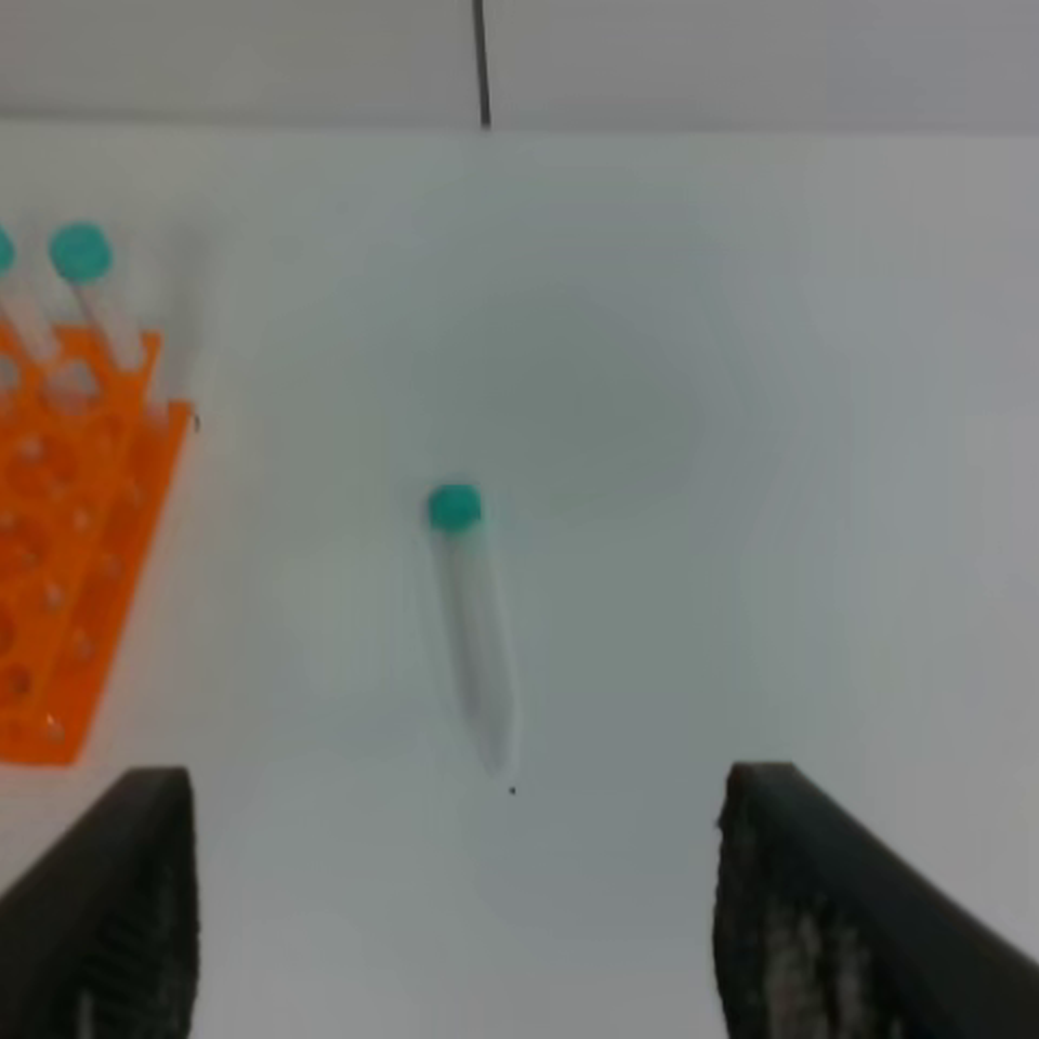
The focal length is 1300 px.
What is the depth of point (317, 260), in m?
0.60
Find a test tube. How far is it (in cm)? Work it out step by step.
Position in the image: (470, 617)
Endpoints: (446, 634), (503, 624)
Span in pixels = √((503 - 446)² + (634 - 624)²) = 58 px
Actual span ≈ 2.2 cm
Depth = focal length × actual span / span in pixels = 1300 × 2.2 / 58 = 49.3 cm
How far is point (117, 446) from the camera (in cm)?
49.7
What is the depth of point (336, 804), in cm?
46.4
